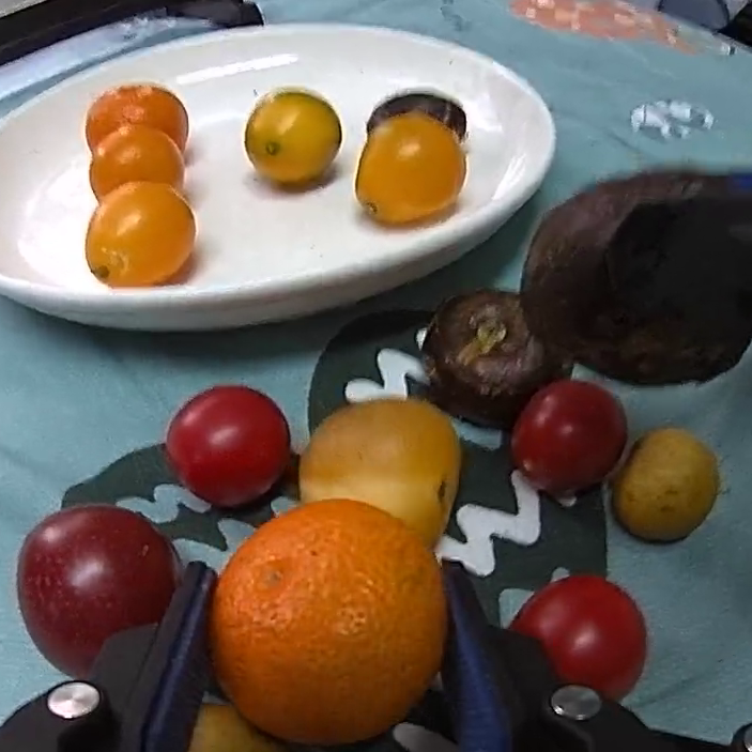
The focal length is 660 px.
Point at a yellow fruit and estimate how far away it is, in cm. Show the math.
Position in the image: (384, 459)
Opposite edges: (312, 434), (458, 486)
Span in pixels = sqrt((458 - 312)**2 + (486 - 434)**2) = 155 px
Actual span ~ 3.4 cm
Distance from the camera = focal length * actual span / span in pixels = 660 * 3.4 / 155 = 14.5 cm
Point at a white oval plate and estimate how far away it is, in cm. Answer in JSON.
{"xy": [494, 85], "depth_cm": 27.1}
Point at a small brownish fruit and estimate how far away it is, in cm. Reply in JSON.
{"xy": [665, 482], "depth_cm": 13.7}
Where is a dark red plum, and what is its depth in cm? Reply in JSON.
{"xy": [93, 582], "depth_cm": 11.9}
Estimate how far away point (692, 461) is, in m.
0.138
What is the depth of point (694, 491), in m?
0.136
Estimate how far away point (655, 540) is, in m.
0.149
